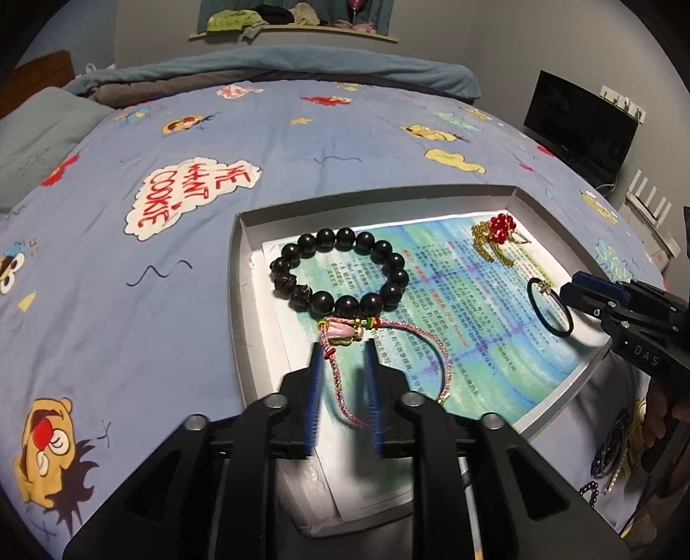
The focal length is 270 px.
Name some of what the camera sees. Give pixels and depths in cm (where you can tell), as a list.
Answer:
- shallow grey tray [239,275]: 14.9 cm
- black bead bracelet [340,269]
- hair tie [550,308]
- blue cartoon-print bedspread [129,267]: 16.2 cm
- pink cord bracelet [424,344]
- printed paper sheet [470,310]: 17.1 cm

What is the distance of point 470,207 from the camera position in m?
0.244

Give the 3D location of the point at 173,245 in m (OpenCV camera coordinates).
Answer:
(-0.139, -0.032, 0.182)

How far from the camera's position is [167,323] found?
0.140m

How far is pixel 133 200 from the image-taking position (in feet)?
0.707

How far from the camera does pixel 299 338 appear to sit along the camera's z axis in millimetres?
148

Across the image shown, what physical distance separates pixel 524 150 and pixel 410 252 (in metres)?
0.639

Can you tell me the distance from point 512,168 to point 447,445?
0.515 metres

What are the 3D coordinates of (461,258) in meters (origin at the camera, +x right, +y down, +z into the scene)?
(0.096, -0.022, 0.204)

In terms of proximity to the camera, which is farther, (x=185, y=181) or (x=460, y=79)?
(x=460, y=79)

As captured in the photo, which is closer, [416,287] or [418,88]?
[416,287]

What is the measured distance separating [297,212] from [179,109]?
60.8 cm

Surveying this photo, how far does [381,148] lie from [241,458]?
0.380m

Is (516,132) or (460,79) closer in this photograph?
(516,132)

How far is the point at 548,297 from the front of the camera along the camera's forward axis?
0.184 meters

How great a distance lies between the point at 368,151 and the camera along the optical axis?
1.080 feet

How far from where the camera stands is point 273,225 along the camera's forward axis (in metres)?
0.186

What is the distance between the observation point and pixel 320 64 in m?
0.749
